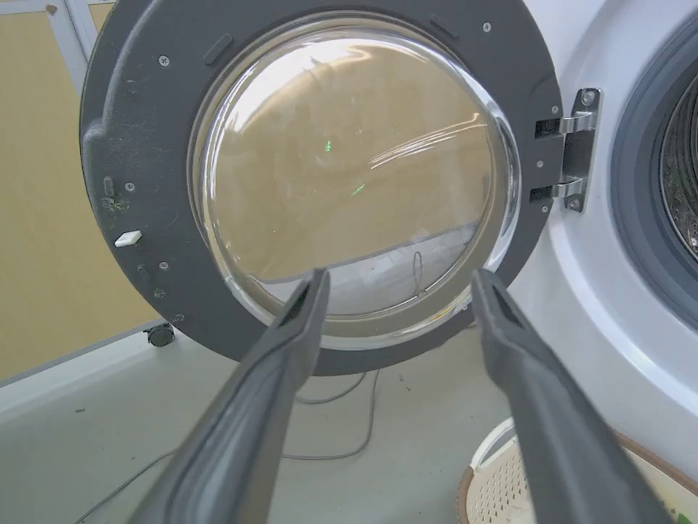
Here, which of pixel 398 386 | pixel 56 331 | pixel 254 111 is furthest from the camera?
pixel 56 331

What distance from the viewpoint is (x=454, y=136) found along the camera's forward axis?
31.4cm

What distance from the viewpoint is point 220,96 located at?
0.300 metres

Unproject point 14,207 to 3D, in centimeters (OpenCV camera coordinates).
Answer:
(-67.8, -11.0, 78.0)

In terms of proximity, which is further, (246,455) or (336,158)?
(336,158)

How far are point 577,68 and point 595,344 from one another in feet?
1.107

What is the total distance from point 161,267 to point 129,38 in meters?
0.189

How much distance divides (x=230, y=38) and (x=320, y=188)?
0.432 feet

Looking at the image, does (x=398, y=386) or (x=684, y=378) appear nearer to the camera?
(x=684, y=378)

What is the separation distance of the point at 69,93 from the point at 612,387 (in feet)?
3.517

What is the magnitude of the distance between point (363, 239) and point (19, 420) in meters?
0.957

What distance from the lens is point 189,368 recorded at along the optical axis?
0.909 metres

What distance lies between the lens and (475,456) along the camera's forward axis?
423mm

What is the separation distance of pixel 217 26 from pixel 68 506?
79.3cm

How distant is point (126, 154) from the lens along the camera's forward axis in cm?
30.8

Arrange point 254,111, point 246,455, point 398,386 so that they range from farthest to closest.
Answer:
1. point 398,386
2. point 254,111
3. point 246,455

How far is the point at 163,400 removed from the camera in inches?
32.63

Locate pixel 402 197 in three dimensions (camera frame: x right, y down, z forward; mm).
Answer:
(51, -61, 336)

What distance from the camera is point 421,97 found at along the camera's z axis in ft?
0.989

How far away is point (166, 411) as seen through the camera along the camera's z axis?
0.796m

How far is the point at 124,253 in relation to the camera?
1.128ft

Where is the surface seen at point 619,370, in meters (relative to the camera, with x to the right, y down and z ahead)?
(0.338, 0.136, 0.405)

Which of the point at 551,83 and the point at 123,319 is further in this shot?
the point at 123,319
